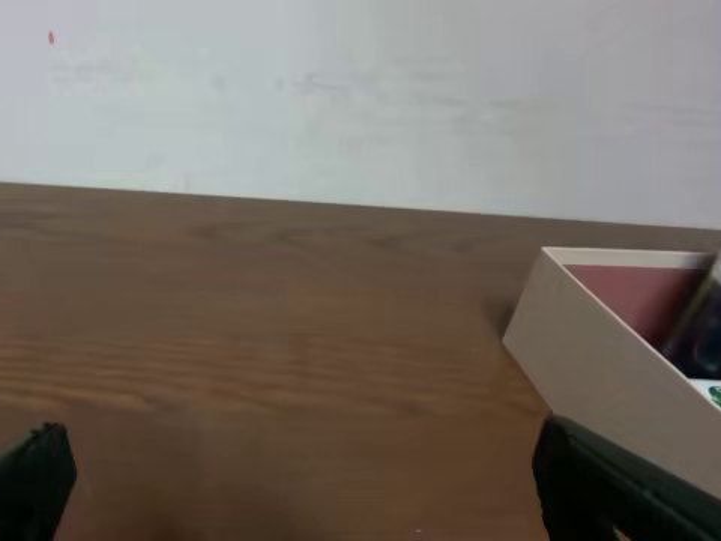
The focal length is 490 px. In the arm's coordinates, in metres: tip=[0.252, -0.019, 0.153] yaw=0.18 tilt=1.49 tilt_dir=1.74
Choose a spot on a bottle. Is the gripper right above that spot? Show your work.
Bottle: at (720, 323)
Spot straight below the gripper: below the image
Offset right in the image ≈ 0.326 m
Offset up in the image ≈ 0.218 m
Image right, in the arm's axes = (cos(yaw), sin(yaw)) = (cos(0.18), sin(0.18)) = (0.984, 0.179)
Image up, in the arm's axes = (-sin(yaw), cos(yaw)) = (-0.179, 0.984)
Move = offset right × image right + offset up × image up = 0.326 × (0.984, 0.179) + 0.218 × (-0.179, 0.984) = (0.282, 0.273) m
New position = tip + move = (0.252, -0.019) + (0.282, 0.273) = (0.534, 0.254) m
Distance to move = √(0.282² + 0.273²) = 0.392 m
Lined up (within 0.02 m)? 0.392 ≥ 0.02, so no
